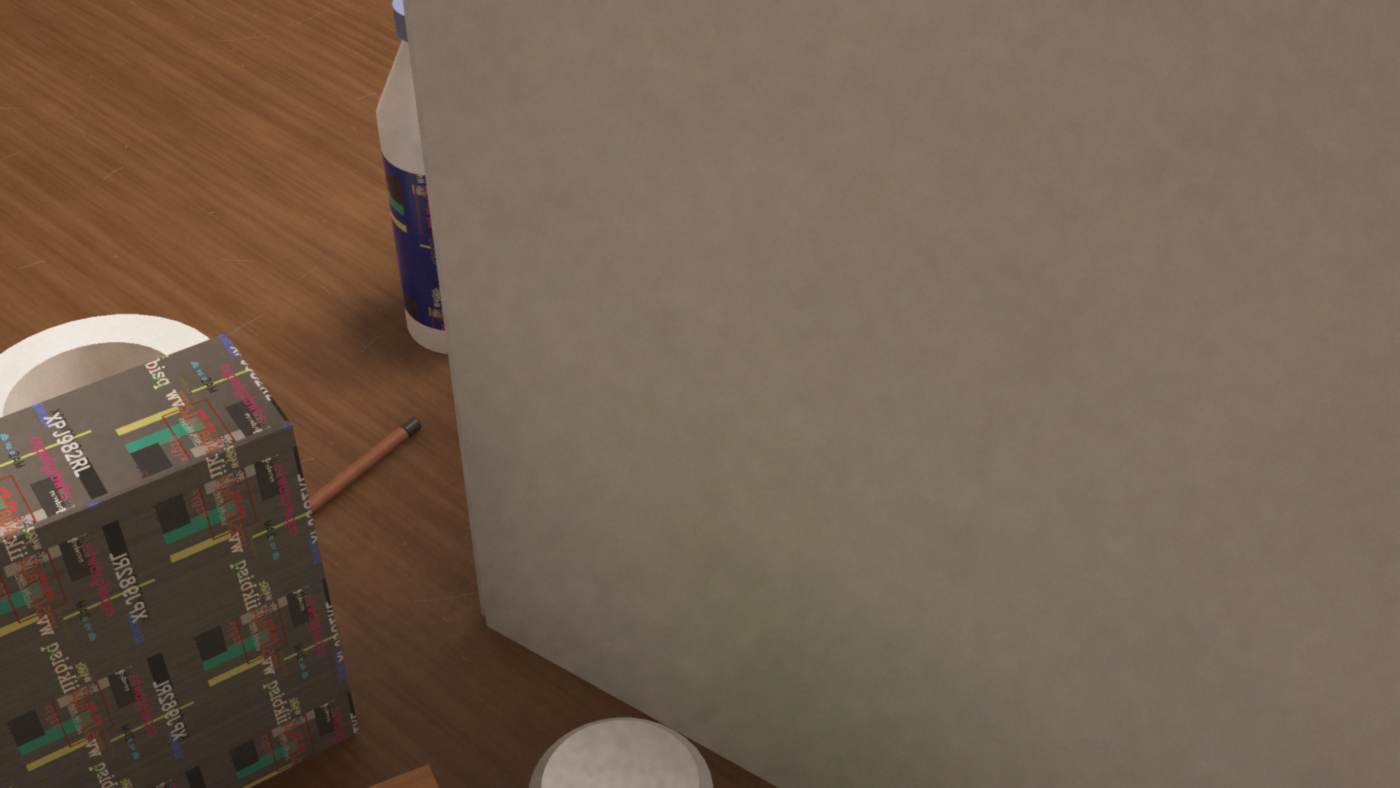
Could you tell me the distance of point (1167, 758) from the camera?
495 millimetres

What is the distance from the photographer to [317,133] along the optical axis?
0.97 metres

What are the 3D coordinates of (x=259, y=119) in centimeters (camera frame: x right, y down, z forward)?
(-26.1, -16.3, 98.1)

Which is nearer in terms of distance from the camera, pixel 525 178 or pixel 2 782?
pixel 525 178

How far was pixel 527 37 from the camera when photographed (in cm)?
47.9

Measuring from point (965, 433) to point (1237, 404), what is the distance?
8.3cm

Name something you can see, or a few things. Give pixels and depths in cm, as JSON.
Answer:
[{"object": "pen", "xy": [363, 464], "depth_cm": 75.2}]

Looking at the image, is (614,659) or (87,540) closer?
(87,540)

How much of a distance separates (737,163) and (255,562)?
8.97 inches

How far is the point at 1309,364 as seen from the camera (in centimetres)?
39.0

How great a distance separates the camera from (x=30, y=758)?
555 mm

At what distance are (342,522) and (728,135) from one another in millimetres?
349

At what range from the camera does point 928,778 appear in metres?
0.57

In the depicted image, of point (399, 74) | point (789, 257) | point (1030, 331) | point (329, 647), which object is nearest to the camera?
point (1030, 331)

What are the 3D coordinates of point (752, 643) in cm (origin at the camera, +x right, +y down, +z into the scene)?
(1.9, 8.8, 58.6)

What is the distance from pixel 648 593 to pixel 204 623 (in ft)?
0.51

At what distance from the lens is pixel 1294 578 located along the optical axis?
429 millimetres

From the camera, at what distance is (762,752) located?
0.62 meters
